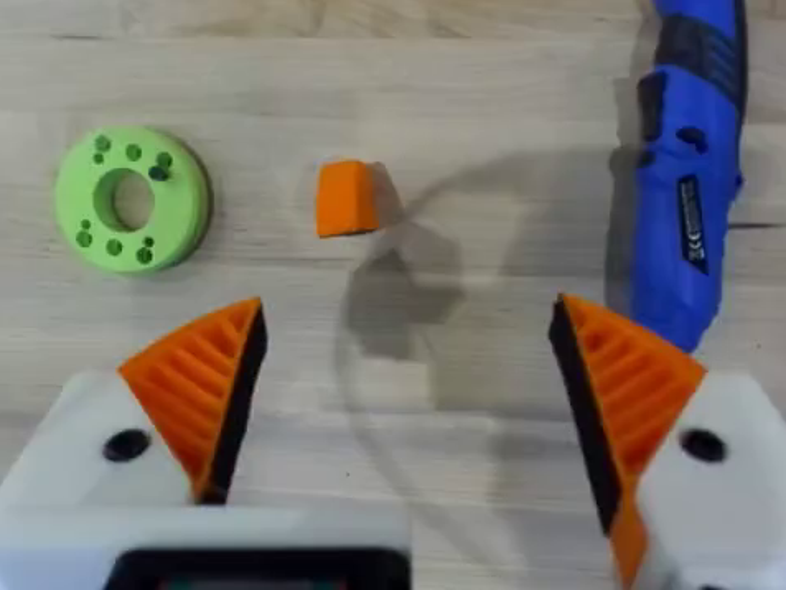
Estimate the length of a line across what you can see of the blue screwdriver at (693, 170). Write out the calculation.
Physical size ~ 5.3 cm
Endpoints: (638, 164), (742, 177)
Size in the image = sqrt((742 - 638)**2 + (177 - 164)**2) = 105 px
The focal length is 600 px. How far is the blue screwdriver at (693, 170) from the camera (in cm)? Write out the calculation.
Distance = focal length * physical size / size in the image = 600 * 5.3 / 105 = 30.3 cm
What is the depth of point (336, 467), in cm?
38.4
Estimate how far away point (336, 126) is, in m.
0.36
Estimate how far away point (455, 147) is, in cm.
35.8
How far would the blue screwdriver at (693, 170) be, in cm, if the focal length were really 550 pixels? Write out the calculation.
Distance = focal length * physical size / size in the image = 550 * 5.3 / 105 = 27.8 cm
